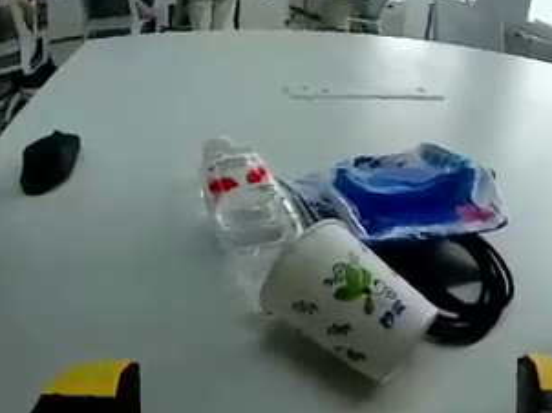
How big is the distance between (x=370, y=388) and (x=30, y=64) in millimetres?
2888

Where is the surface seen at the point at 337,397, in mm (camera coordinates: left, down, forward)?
(-31, 107, 195)

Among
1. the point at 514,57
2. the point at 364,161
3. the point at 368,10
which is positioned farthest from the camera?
the point at 368,10

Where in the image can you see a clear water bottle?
(242, 198)

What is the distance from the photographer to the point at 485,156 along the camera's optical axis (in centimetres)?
45.3

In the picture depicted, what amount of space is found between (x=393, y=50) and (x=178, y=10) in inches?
89.42

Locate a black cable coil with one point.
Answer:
(456, 271)

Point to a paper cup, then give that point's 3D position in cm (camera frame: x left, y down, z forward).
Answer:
(346,298), at (-3.5, 4.7, 18.8)

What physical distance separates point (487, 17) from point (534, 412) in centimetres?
360.2

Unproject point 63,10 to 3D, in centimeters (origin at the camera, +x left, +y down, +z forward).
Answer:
(288.9, -248.6, 401.2)

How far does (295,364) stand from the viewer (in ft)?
0.701

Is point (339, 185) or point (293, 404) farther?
point (339, 185)

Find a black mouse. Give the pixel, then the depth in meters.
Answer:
[50,161], 0.346 meters

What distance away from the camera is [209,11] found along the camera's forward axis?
98.94 inches

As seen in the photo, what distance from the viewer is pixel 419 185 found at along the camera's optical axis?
0.287 m

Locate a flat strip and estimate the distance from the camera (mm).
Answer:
(364,92), 622 mm

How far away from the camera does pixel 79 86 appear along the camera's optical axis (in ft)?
1.986

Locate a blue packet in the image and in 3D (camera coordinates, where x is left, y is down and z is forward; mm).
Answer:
(406,185), at (-101, -16, 286)

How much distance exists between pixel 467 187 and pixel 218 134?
29.0cm

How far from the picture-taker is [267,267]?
27.9cm

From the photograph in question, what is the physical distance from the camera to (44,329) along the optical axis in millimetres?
217

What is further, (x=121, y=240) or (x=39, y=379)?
(x=121, y=240)

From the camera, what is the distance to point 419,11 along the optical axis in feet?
11.645
